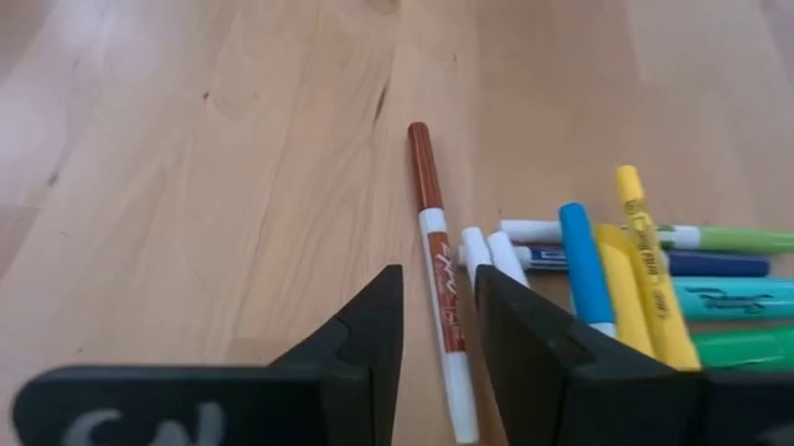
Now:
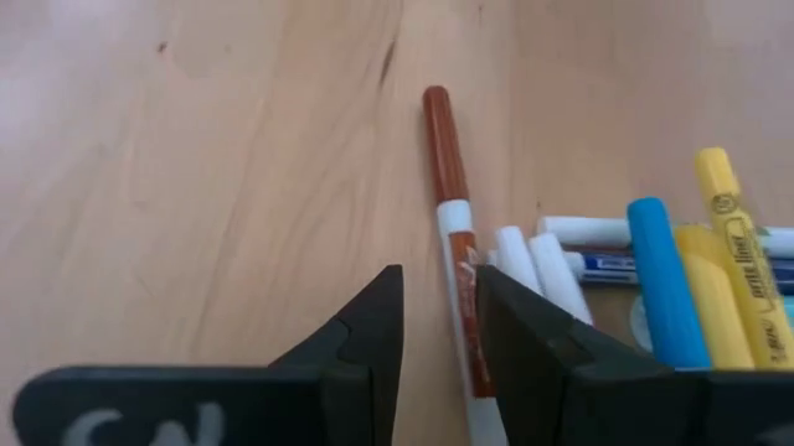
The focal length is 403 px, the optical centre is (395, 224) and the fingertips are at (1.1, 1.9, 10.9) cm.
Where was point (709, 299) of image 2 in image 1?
[616, 278]
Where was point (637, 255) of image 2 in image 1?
[565, 248]
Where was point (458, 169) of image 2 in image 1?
[435, 184]
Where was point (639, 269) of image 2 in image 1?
[567, 258]
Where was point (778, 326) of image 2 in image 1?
[666, 294]
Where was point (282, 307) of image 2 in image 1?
[301, 294]
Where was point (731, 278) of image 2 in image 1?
[633, 261]
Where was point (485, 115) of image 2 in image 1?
[457, 143]
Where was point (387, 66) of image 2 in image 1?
[381, 106]
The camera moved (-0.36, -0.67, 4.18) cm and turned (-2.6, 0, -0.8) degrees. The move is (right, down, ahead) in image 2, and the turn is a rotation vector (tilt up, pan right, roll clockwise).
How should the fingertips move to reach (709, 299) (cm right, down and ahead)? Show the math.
In image 1: (616, 278)
Lens distortion: small
Without the rotation = (616, 278) rotated by (2.6, 0, 0.8) degrees = (614, 263)
Shift in x = 614 - 709 = -95 px
Pixels from centre = 614 - 395 = 219 px
Depth = (focal length * move right - pixels from centre * move ahead) / shift = (403 * (-0.36) - 219 * 4.18) / (-95) = (-145.08 - 915.42) / (-95) = -1060.5 / (-95) = 11.2 cm
Right of the camera = (x - centre x) * depth / focal length = (709 - 395) * 11.2 / 403 = 8.7 cm
Down from the camera = (y - centre y) * depth / focal length = (299 - 224) * 11.2 / 403 = 2.1 cm
From the fingertips = (right, down, depth) - fingertips = (8.7, 2.1, 11.2) - (1.1, 1.9, 10.9) = (7.6, 0.2, 0.3) cm
Between the fingers? no
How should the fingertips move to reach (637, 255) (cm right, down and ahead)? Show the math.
In image 1: (565, 248)
Lens distortion: small
Without the rotation = (565, 248) rotated by (2.6, 0, 0.8) degrees = (564, 232)
Shift in x = 564 - 637 = -73 px
Pixels from centre = 564 - 395 = 169 px
Depth = (focal length * move right - pixels from centre * move ahead) / shift = (403 * (-0.36) - 169 * 4.18) / (-73) = (-145.08 - 706.42) / (-73) = -851.5 / (-73) = 11.7 cm
Right of the camera = (x - centre x) * depth / focal length = (637 - 395) * 11.7 / 403 = 7.0 cm
Down from the camera = (y - centre y) * depth / focal length = (255 - 224) * 11.7 / 403 = 0.9 cm
From the fingertips = (right, down, depth) - fingertips = (7.0, 0.9, 11.7) - (1.1, 1.9, 10.9) = (5.9, -1.0, 0.8) cm
Between the fingers? no
